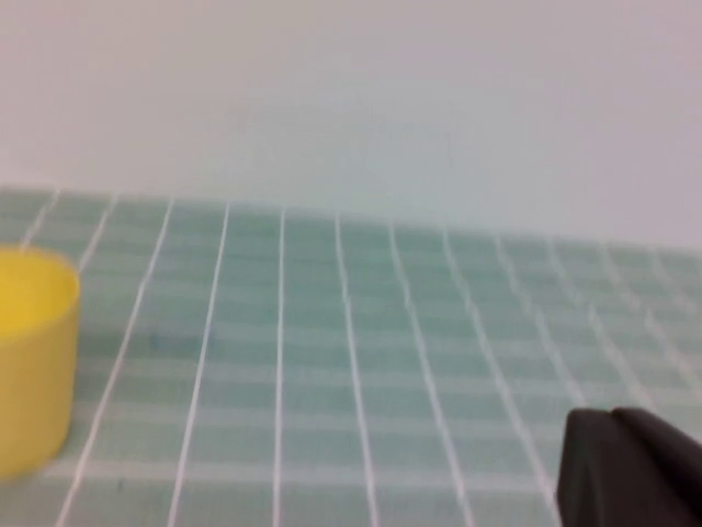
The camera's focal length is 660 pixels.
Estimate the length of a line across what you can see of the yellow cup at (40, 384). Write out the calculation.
True size ≈ 10.6 cm
Opposite edges: (40, 249), (40, 468)
Size in pixels = 468 − 249 = 219 px
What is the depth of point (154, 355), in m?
0.412
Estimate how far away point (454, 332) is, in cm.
48.1
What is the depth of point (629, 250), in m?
0.633
